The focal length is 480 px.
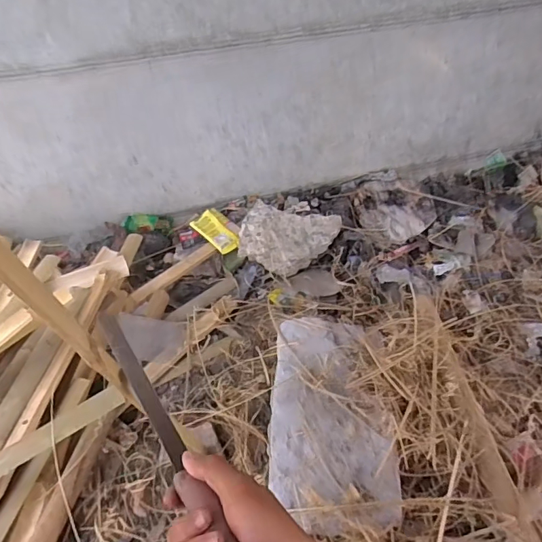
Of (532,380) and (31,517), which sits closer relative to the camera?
(31,517)

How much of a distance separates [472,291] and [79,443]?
2.719 feet

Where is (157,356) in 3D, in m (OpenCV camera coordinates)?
(-0.216, 0.163, 0.916)

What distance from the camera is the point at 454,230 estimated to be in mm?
1214

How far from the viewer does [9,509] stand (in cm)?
69.2

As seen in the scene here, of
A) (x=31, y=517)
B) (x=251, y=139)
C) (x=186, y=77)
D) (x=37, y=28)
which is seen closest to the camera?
(x=31, y=517)

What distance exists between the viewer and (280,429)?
2.514 ft

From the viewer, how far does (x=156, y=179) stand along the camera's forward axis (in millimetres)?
1141

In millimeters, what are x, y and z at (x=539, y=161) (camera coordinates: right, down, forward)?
(747, -305, 1340)

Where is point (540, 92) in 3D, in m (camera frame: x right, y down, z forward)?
(0.716, -0.474, 1.278)

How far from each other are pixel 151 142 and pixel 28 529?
76.8 centimetres

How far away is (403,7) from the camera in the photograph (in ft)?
3.330

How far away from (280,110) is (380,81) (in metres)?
0.240

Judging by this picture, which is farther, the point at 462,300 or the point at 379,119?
the point at 379,119

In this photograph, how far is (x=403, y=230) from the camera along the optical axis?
3.818 feet

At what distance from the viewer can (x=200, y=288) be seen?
3.588 feet

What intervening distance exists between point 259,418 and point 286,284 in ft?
1.113

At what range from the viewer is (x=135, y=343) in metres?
0.899

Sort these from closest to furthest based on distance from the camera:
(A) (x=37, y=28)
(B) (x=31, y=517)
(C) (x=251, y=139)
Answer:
(B) (x=31, y=517) → (A) (x=37, y=28) → (C) (x=251, y=139)

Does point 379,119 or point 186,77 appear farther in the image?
point 379,119

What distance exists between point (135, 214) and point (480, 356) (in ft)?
2.720

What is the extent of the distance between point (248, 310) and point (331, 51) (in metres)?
0.589

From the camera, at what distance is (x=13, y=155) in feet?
3.333
